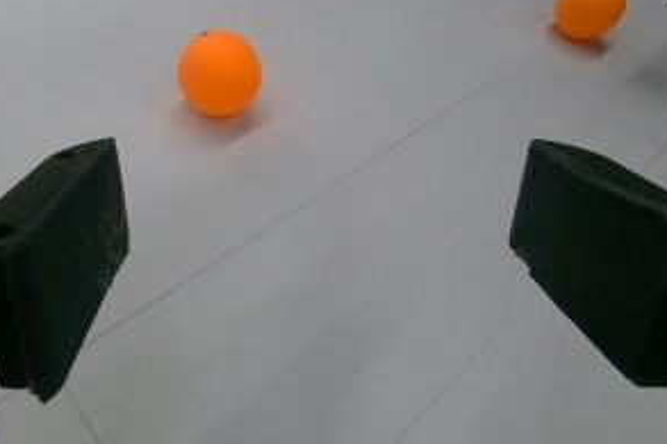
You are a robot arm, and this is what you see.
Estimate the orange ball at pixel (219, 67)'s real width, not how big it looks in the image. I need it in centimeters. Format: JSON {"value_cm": 3.8}
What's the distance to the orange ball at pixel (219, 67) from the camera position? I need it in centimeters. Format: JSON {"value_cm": 22.2}
